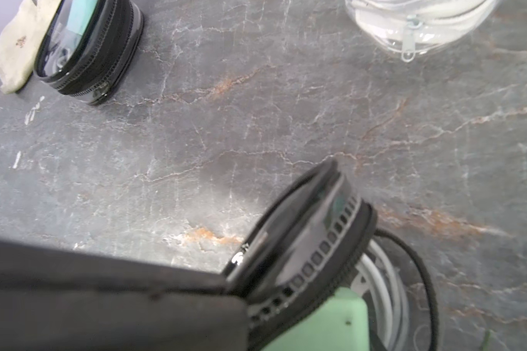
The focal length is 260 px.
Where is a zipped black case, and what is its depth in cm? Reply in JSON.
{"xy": [87, 41], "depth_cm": 20.8}
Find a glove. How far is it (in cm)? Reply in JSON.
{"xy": [17, 49], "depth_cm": 33.1}
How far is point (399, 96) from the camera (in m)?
0.139
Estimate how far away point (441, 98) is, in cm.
13.1
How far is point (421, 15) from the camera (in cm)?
11.9
